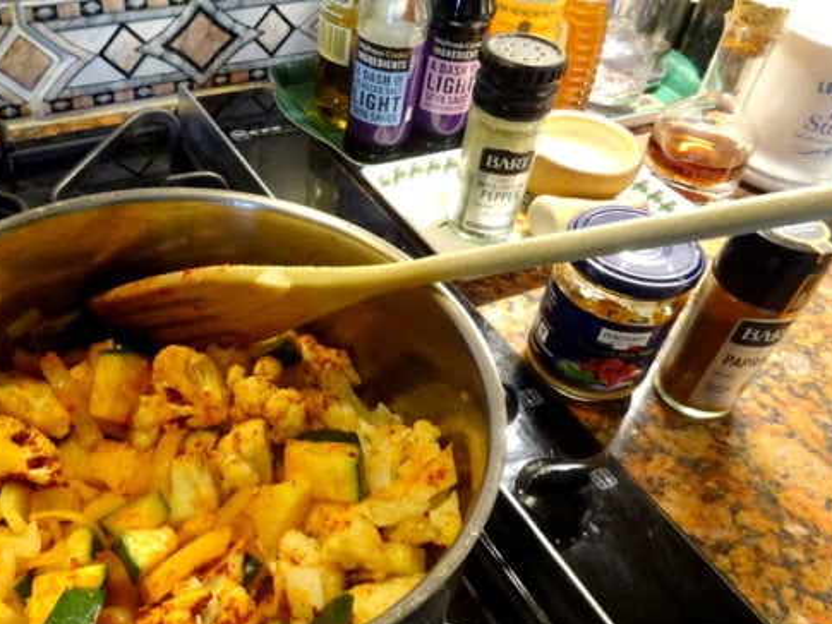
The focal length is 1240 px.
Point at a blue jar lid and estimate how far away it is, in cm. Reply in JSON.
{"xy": [640, 263], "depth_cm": 51.0}
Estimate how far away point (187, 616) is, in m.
0.419
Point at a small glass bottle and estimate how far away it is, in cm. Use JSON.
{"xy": [505, 131], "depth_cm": 57.2}
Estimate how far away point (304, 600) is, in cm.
44.2
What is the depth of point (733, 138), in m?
0.672
